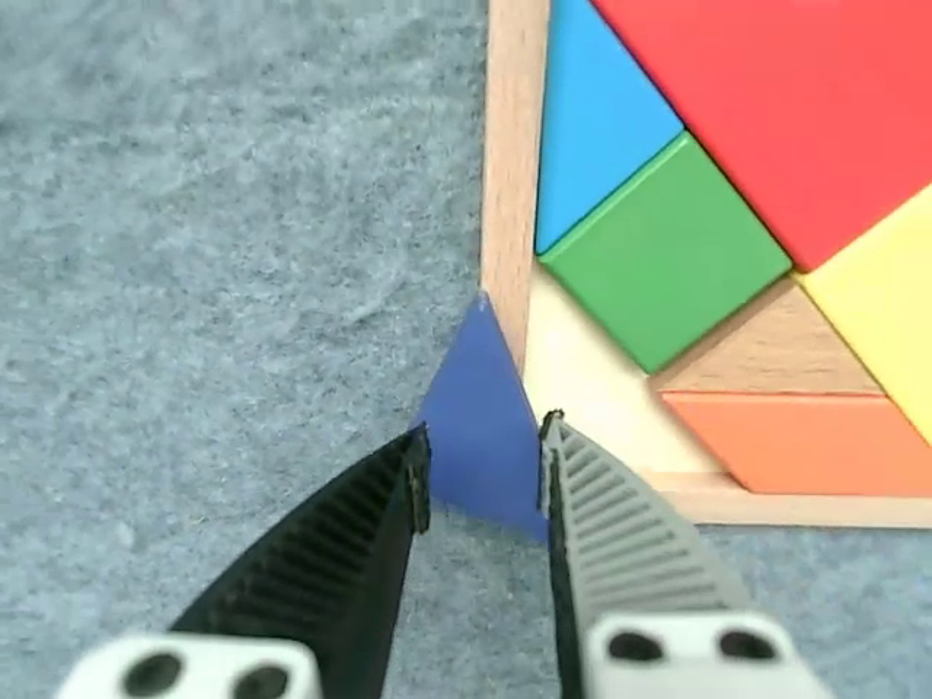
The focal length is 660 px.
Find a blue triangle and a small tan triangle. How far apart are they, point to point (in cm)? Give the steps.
Blue triangle: at (609, 120), depth ≈ 11.7 cm
Small tan triangle: at (778, 345), depth ≈ 13.4 cm
Difference in the image plane ≈ 5.5 cm
Depth difference = 13.4 − 11.7 = 1.7 cm
Distance = √(difference in the image plane² + depth difference²) = √(5.5² + 1.7²) = 5.8 cm
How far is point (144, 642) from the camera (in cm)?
7.5
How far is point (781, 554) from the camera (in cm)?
16.8
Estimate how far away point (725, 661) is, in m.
0.072
